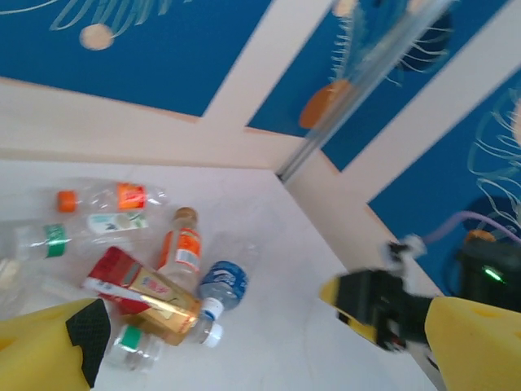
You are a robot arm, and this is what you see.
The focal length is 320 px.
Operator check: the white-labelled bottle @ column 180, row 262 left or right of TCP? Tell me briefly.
The white-labelled bottle @ column 180, row 262? left.
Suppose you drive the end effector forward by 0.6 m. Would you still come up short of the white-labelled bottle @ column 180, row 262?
No.
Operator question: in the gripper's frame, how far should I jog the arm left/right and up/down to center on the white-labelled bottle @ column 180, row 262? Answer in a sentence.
It's 0.114 m to the left and 0.200 m down.
